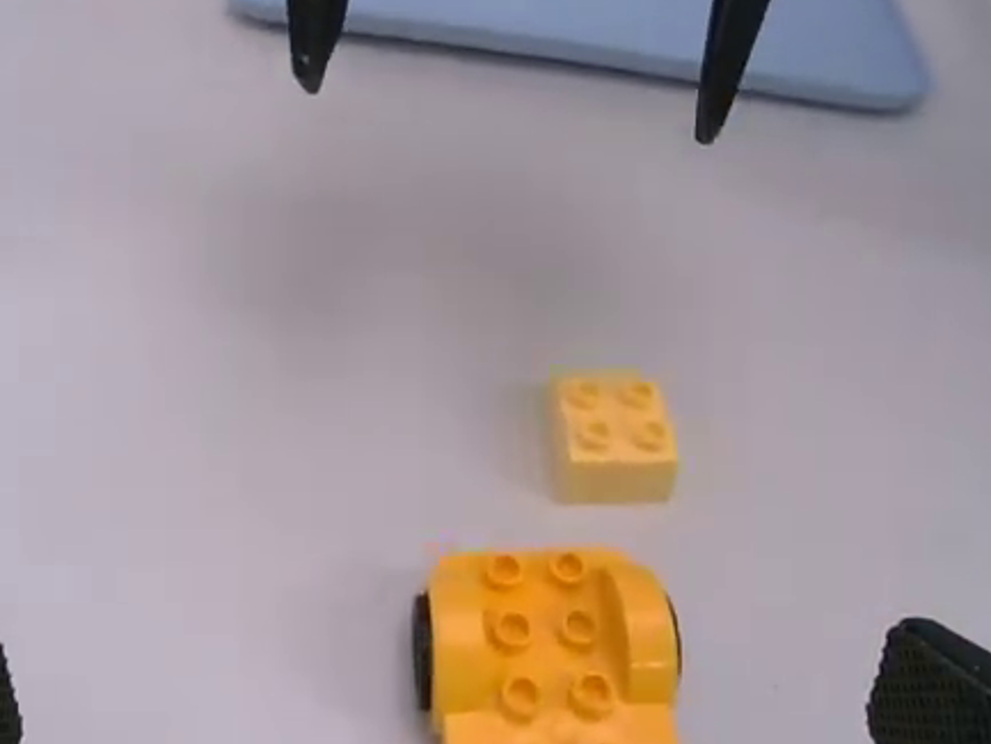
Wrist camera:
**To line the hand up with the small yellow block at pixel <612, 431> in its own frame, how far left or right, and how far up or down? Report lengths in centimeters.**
Right 4.9 cm and down 6.2 cm.

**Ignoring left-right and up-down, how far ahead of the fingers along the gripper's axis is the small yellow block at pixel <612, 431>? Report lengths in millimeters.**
154 mm.

